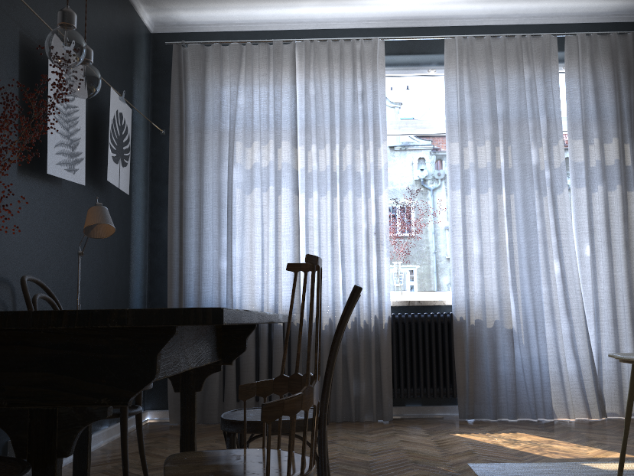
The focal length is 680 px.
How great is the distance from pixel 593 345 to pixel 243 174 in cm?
277

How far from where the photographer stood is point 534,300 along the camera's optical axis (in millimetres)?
4722

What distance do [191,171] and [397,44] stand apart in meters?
1.86

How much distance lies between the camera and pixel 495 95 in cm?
492

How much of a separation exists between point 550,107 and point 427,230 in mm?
1277

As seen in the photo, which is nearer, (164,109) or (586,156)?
(586,156)

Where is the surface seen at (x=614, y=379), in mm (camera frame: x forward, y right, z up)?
(4686, 2074, -989)

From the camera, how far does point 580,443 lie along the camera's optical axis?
3738 mm

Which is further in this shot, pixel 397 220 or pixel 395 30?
pixel 395 30

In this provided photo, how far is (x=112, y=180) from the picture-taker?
402cm

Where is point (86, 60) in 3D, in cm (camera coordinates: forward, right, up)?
(220, -74, 57)

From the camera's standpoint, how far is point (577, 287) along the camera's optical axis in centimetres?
474

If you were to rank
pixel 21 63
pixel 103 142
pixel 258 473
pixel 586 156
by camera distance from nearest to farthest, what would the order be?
pixel 258 473
pixel 21 63
pixel 103 142
pixel 586 156

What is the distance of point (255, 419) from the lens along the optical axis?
2109 mm

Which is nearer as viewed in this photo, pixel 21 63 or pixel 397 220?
pixel 21 63

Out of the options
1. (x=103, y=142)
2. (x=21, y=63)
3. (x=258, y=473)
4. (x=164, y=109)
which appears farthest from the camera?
(x=164, y=109)

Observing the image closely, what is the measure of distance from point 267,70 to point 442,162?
1.53m

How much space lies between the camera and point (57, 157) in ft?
10.8

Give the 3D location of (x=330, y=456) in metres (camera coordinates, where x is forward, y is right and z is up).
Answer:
(3.53, 0.07, -1.13)

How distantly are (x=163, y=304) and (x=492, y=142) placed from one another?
269 cm

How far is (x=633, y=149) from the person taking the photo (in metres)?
4.85

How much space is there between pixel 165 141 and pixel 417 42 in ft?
6.84

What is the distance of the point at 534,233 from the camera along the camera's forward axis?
4.77 m
